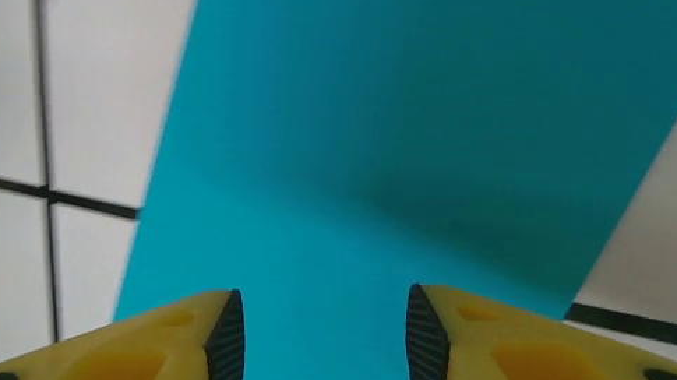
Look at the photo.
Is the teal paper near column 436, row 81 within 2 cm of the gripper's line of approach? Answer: Nope
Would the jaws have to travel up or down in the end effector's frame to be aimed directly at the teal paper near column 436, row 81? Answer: Up
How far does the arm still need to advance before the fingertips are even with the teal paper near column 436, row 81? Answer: About 3.0 cm
